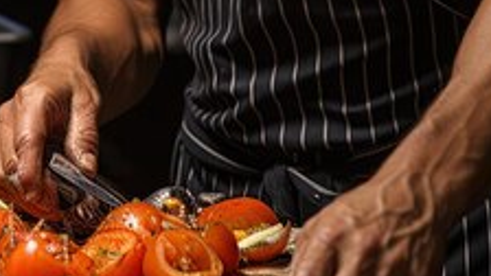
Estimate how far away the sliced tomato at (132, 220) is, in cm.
277.7
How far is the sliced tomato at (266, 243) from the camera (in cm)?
281.4
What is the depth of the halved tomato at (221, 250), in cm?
274.2
